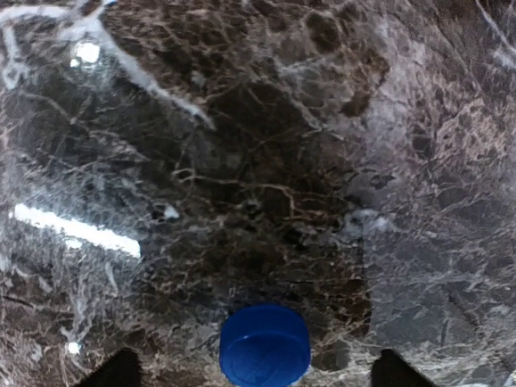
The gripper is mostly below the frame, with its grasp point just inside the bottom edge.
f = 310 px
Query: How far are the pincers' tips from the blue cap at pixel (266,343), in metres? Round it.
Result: Approximately 0.02 metres.
